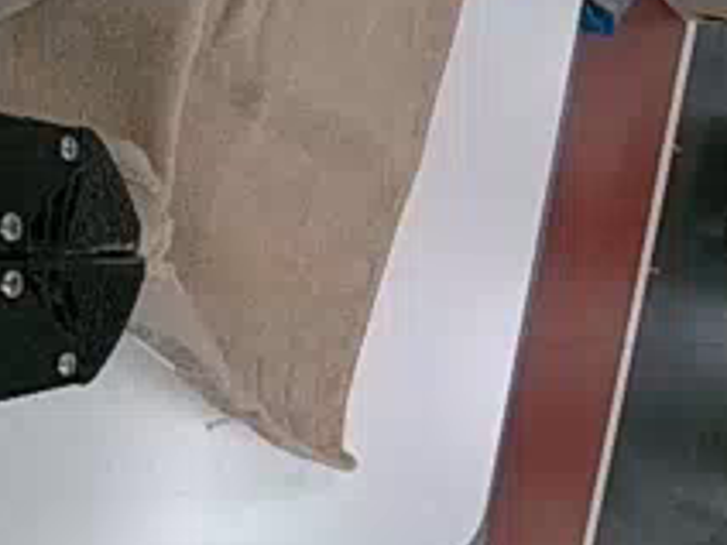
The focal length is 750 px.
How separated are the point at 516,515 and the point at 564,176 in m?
1.155

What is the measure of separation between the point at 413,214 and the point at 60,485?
282mm

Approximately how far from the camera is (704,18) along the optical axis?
2.776 meters

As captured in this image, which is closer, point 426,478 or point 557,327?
point 426,478

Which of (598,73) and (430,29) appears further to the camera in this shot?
(598,73)

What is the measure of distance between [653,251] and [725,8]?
3.215 feet

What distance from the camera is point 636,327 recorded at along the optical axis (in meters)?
3.058

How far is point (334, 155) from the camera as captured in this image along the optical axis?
17.49 inches

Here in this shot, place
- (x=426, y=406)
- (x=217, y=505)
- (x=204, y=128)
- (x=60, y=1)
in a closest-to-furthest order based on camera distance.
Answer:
(x=60, y=1)
(x=204, y=128)
(x=217, y=505)
(x=426, y=406)

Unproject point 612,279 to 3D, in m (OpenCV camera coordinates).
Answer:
(0.944, 0.024, 2.785)

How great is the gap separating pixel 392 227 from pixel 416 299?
0.234ft

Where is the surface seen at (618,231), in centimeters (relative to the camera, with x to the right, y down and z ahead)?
(95.8, -15.5, 274.5)

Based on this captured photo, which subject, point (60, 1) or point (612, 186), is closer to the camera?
point (60, 1)

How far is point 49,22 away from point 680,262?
340.7cm

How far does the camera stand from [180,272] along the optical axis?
0.380 metres

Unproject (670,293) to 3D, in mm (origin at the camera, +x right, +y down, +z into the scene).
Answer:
(1387, 91, 3304)

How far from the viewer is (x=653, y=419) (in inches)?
135.41

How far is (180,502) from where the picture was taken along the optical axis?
16.34 inches

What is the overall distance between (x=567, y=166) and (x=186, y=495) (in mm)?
2135

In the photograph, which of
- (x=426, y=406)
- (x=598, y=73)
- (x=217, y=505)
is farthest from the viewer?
(x=598, y=73)

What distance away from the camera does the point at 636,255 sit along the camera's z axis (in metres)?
2.921

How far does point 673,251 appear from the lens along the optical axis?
3.236m

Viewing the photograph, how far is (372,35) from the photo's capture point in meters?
0.453
